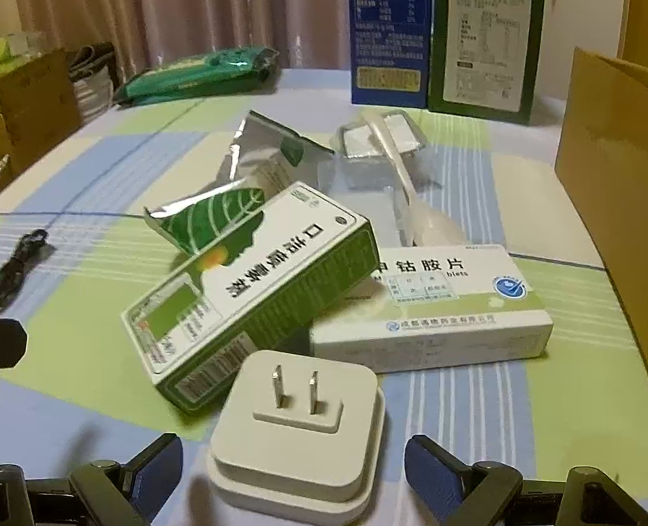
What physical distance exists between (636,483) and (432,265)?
0.506ft

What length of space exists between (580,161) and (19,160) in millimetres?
1189

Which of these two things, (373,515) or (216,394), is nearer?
(373,515)

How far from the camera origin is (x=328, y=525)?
0.467ft

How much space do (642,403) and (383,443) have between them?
0.146 metres

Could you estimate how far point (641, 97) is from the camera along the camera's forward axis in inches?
8.27

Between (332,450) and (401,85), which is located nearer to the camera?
(332,450)

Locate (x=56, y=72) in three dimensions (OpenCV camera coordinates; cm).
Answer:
(-77.4, -61.1, 108.0)

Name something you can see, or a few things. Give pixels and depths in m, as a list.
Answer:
- white tablet box (437,310): 0.206 m
- green-and-white spray box (246,304): 0.177 m

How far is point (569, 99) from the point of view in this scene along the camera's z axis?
33.9 centimetres

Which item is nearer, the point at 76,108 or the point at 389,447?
the point at 389,447

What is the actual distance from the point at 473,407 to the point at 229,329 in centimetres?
11.4

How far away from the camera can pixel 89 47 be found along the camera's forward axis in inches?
49.58

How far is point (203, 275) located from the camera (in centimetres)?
19.8

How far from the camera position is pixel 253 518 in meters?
0.147

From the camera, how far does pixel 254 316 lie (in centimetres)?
17.8

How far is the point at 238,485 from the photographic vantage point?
0.469ft

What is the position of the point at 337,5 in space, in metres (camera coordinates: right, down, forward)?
(0.057, -0.855, 1.293)
